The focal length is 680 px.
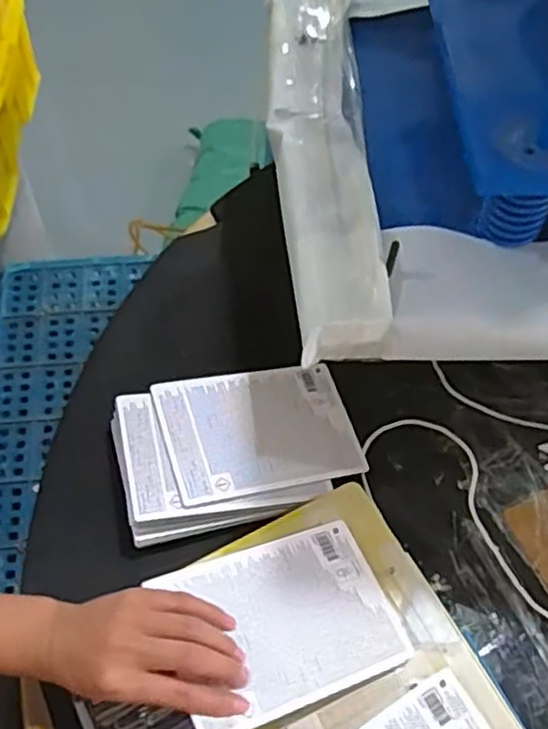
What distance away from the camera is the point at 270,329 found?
2.113 feet

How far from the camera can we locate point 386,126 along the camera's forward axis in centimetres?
58.3

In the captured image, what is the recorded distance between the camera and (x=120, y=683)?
0.386 metres

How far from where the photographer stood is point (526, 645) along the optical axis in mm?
528

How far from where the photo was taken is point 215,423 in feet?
1.893

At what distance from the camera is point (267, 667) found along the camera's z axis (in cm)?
43.7

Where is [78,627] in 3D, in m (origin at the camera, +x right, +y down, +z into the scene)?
(-0.128, 0.173, 0.421)

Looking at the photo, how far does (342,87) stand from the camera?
0.604m

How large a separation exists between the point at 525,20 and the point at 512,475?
368mm

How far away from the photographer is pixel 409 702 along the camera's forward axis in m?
0.458

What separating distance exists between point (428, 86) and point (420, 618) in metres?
0.450

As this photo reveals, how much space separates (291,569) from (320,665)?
0.236 feet

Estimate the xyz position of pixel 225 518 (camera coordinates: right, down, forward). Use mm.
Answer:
(-40, 129, 541)

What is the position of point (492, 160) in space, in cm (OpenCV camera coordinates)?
(14.5, -13.2, 47.6)

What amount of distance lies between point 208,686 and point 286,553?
12.2cm

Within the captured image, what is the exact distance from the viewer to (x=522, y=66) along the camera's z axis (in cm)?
53.1
